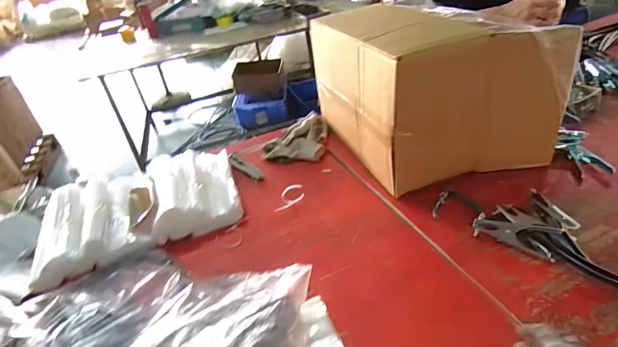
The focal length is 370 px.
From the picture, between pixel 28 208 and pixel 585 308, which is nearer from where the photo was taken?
pixel 585 308

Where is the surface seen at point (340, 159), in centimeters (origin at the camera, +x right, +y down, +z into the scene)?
(8.1, -3.7, 96.0)

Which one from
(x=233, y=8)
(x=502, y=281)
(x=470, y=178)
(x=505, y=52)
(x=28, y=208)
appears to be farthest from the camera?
(x=233, y=8)

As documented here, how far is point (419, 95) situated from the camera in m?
0.710

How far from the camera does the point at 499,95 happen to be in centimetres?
71.3

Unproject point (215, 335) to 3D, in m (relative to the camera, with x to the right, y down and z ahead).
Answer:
(-0.135, 0.234, 0.533)

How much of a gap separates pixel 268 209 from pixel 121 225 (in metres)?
0.329

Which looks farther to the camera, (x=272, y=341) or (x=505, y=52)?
(x=505, y=52)

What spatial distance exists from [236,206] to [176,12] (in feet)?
6.179

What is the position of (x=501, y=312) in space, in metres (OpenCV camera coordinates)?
(0.289, 0.209, 0.555)

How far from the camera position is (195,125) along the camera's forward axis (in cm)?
271.0

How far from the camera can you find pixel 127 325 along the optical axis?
0.611 meters

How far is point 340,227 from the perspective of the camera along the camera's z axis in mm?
766

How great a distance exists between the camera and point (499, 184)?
0.772 m

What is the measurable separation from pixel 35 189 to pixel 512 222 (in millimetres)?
1157

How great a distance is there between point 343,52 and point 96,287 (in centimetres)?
69.6

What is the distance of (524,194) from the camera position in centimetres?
73.7

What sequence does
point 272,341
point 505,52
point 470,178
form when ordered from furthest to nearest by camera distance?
point 470,178
point 505,52
point 272,341

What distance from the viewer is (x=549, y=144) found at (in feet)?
2.506

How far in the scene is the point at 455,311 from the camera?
0.579 m

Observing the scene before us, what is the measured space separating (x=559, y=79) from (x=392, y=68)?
12.67 inches

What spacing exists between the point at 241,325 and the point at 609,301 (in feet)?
1.761

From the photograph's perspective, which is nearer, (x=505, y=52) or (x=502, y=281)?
(x=502, y=281)
